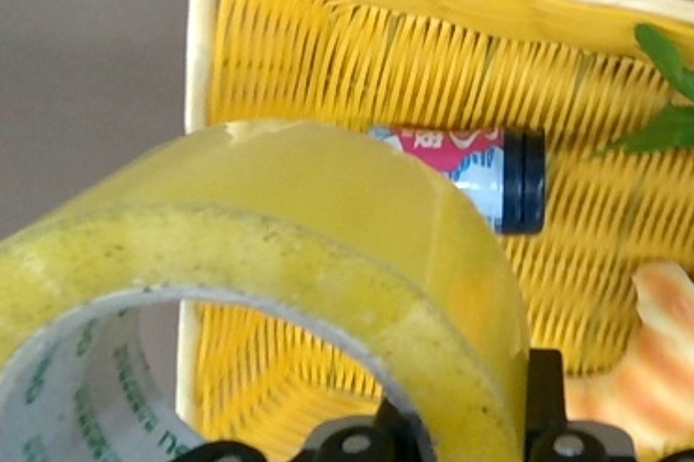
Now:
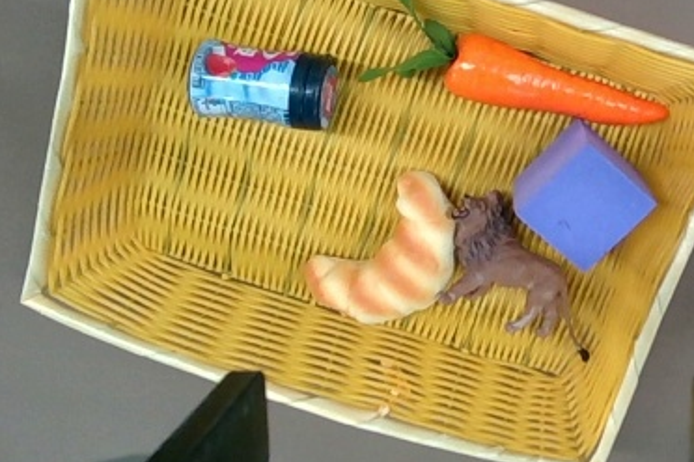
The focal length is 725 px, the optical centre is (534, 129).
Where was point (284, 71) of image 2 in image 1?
[491, 165]
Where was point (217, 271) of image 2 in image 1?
hidden
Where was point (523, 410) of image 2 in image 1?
out of view
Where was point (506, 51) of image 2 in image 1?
out of view
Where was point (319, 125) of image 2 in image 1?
[541, 232]
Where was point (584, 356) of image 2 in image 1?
out of view
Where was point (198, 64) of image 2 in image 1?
hidden
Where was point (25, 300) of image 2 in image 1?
out of view
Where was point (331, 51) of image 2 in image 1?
[533, 118]
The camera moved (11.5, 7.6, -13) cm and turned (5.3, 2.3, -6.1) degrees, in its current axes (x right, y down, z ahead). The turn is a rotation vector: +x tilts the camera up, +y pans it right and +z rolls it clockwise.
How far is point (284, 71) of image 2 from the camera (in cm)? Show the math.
In image 1: (491, 165)
Lens distortion: small
Without the rotation = (491, 165) rotated by (-5.3, -2.3, 6.1) degrees = (454, 226)
Disparity in x = 454 − 284 = 170 px
Pixels from centre = 454 − 534 = -80 px
Depth = (focal length × move right − pixels from centre × move ahead) ÷ disparity = (725 × 11.5 − (-80) × (-13)) ÷ 170 = (8337.5 − 1040) ÷ 170 = 7297.5 ÷ 170 = 42.9 cm
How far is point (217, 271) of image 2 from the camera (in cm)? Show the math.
In image 1: hidden, so can't triangulate
Depth ≈ 49.9 cm
